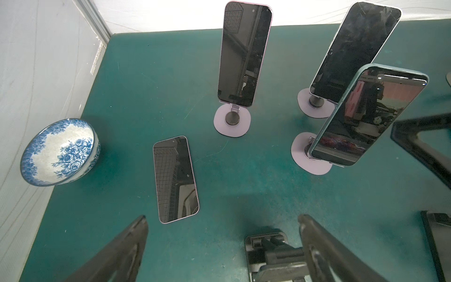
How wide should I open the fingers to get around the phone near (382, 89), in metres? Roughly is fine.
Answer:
0.08 m.
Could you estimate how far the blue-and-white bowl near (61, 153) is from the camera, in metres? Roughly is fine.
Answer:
0.31 m.
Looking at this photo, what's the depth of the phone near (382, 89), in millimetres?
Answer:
189 mm.
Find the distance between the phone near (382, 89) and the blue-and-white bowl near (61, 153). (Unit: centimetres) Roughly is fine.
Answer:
53 cm.
